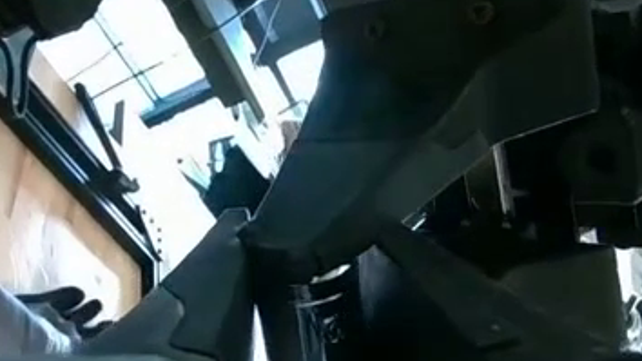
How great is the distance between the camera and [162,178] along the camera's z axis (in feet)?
2.978

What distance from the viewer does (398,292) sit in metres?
0.084

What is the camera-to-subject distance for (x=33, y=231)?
537 millimetres

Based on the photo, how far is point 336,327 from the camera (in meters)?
0.102

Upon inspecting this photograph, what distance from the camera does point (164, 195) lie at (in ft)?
2.901

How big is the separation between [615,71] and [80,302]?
49.2 cm

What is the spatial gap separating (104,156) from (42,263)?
0.718 feet

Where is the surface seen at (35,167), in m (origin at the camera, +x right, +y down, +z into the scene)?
(-0.299, -0.013, 0.585)

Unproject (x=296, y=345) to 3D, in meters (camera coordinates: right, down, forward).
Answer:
(-0.004, 0.027, 0.100)

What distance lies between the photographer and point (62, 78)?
0.719m

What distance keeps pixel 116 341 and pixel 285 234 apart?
0.043 m

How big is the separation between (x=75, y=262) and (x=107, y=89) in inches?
14.05

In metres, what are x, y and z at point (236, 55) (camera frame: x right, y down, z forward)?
(-0.144, -0.212, 0.973)

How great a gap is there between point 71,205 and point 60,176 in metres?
0.034

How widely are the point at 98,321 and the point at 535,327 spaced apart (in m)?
0.569

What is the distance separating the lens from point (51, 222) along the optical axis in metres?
0.575

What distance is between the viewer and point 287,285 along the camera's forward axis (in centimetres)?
9.9

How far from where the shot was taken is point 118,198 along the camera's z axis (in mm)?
718
